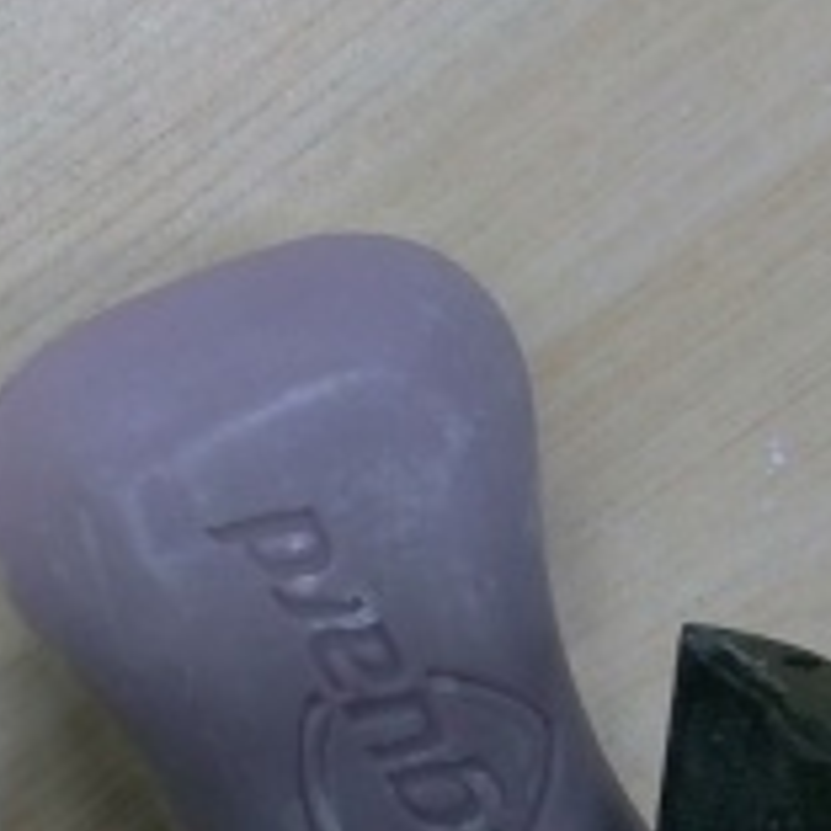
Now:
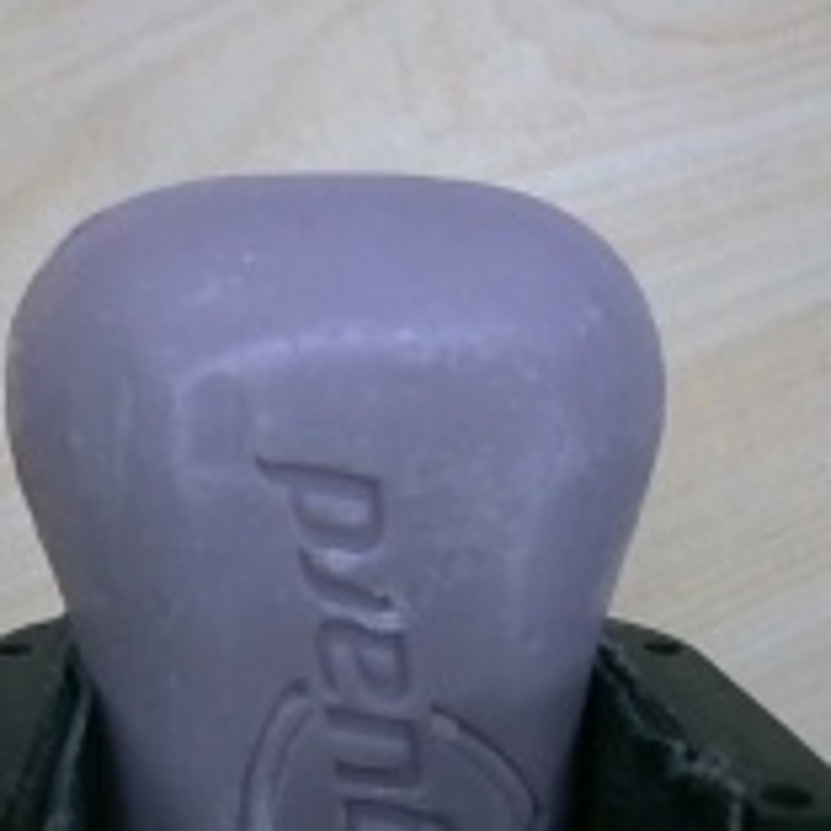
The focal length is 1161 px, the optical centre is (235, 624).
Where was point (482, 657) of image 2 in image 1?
moved
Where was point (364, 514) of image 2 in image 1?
moved
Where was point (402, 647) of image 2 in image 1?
moved
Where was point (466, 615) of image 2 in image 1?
moved
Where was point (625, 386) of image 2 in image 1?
moved
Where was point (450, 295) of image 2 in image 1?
moved
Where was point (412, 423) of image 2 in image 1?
moved
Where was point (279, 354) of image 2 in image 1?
moved
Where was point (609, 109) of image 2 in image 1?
out of view
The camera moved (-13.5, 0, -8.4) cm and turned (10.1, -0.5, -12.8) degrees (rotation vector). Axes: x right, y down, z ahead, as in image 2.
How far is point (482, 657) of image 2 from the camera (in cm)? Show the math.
Match in image 1: it moved, so can't triangulate
Estimated depth ~ 7.7 cm
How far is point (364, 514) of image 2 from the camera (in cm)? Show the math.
Match in image 1: it moved, so can't triangulate
Estimated depth ~ 7.3 cm
